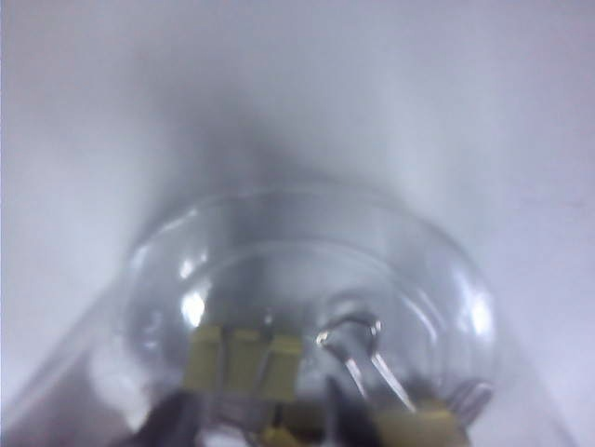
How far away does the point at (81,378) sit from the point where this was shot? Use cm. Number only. 11.3
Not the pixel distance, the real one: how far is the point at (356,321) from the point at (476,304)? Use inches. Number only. 1.0
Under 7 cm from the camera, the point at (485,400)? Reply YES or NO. NO
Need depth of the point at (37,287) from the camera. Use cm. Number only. 9.6
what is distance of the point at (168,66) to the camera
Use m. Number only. 0.071
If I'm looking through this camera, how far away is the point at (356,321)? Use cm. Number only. 9.7
